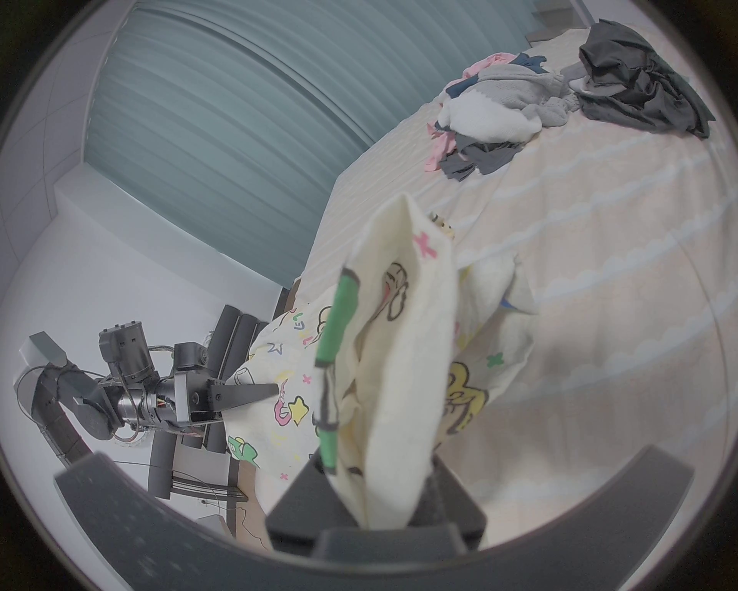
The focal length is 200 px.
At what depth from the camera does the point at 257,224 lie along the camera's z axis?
1.527 metres

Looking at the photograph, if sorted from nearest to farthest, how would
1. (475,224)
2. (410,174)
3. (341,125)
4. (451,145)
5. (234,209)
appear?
1. (475,224)
2. (451,145)
3. (410,174)
4. (341,125)
5. (234,209)

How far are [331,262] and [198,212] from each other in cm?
169.8

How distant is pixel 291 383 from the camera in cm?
15.5

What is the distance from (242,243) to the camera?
5.351 feet

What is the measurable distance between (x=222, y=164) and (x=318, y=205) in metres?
0.816

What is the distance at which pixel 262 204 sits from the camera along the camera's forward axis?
140.5 cm

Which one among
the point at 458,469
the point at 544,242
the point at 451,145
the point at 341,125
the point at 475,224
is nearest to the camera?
the point at 458,469

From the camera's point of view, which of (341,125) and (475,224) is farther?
(341,125)

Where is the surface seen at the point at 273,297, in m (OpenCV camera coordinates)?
(-1.003, 0.020, 1.975)

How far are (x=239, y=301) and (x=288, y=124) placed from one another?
153.0 centimetres

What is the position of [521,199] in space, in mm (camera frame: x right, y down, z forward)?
(191, -120, 195)

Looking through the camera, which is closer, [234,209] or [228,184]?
[228,184]

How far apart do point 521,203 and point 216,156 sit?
1.767 metres

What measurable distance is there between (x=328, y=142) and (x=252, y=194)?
71.8cm

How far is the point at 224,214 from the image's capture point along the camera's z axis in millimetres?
1388

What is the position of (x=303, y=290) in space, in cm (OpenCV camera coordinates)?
(-19.5, -1.5, 58.3)

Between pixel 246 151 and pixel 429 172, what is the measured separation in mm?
1394

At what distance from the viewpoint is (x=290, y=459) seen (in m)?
0.139

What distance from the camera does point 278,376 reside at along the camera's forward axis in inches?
7.35

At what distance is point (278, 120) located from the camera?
930mm

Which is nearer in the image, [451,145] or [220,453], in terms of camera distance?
[451,145]

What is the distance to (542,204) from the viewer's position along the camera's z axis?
0.171m
